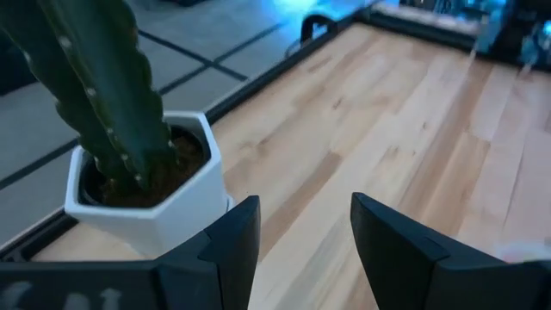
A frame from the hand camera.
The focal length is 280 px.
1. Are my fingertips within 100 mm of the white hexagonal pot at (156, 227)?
No.
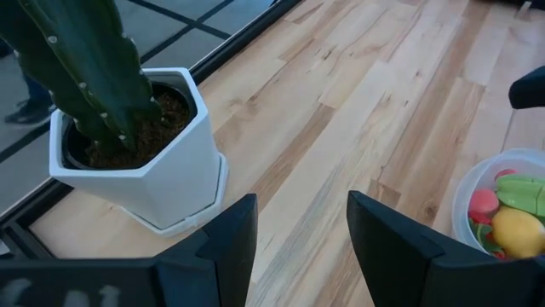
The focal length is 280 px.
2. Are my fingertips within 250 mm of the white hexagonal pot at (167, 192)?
Yes.
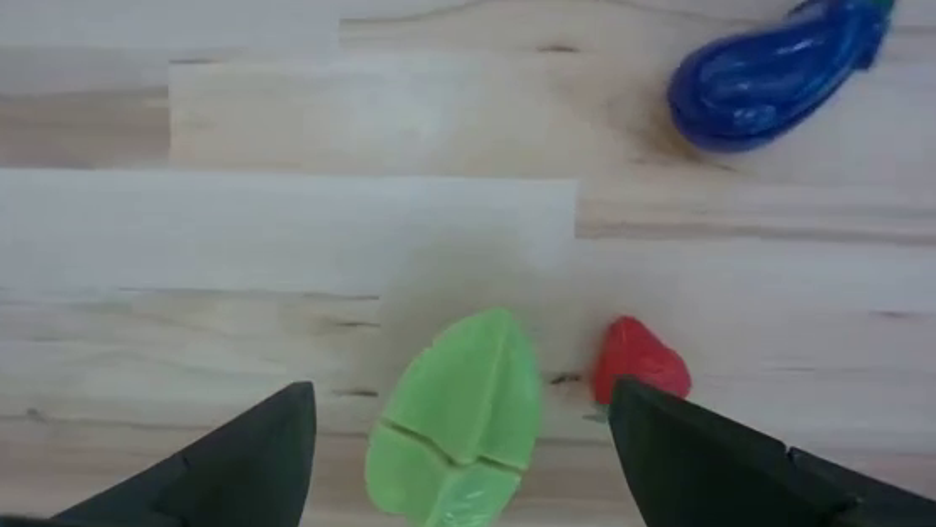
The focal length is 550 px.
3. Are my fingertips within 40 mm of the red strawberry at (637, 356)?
No.
